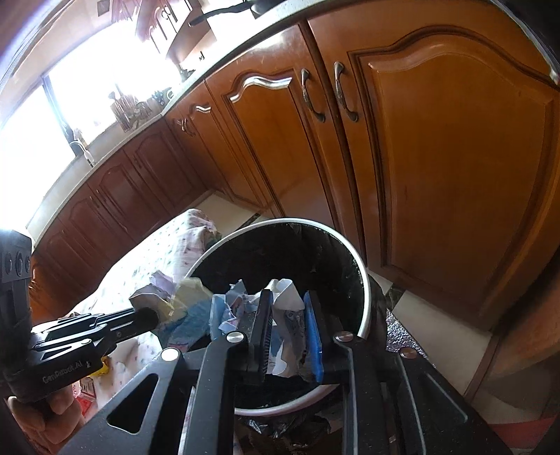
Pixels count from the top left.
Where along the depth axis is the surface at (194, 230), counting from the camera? Approximately 15.2 inches
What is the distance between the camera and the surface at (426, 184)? Approximately 11.9 inches
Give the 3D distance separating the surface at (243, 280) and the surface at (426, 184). Approximately 13.1 inches
